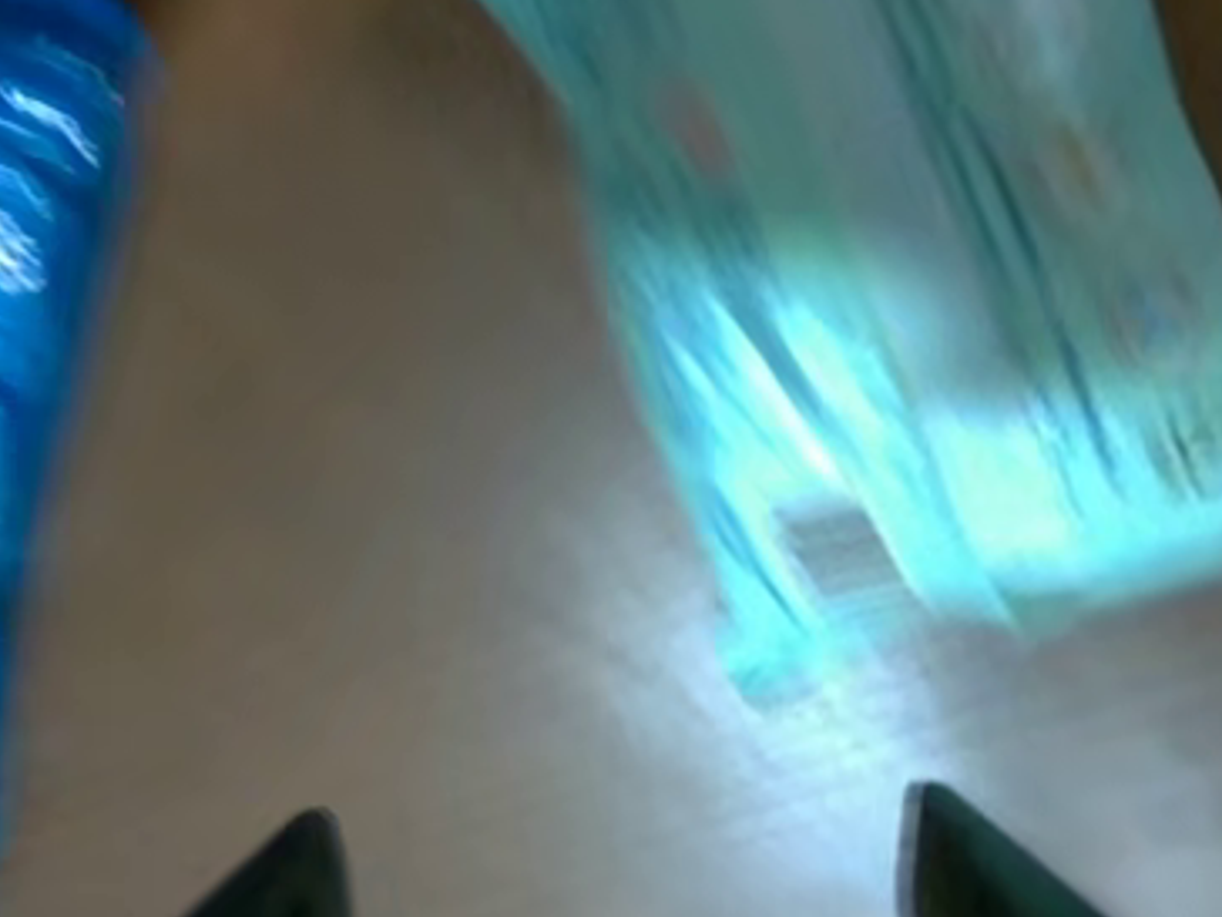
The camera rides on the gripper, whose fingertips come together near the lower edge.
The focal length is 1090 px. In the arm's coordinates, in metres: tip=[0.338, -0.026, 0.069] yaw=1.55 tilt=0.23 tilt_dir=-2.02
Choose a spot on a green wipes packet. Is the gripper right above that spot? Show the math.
Green wipes packet: at (955, 364)
Going straight down, the gripper lands at: (709, 547)
Offset right in the picture: about 0.033 m
Offset up in the picture: about 0.032 m
Picture right, in the arm's axes = (cos(yaw), sin(yaw)) = (cos(1.55), sin(1.55)) = (0.021, 1.000)
Picture up, in the arm's axes = (-sin(yaw), cos(yaw)) = (-1.000, 0.021)
Move = offset right * picture right + offset up * picture up = 0.033 * (0.021, 1.000) + 0.032 * (-1.000, 0.021) = (-0.031, 0.034) m
New position = tip + move = (0.338, -0.026) + (-0.031, 0.034) = (0.307, 0.008) m
Length of the move = sqrt((-0.031)^2 + 0.034^2) = 0.046 m
Lined up (within 0.02 m)? 0.046 >= 0.02, so no
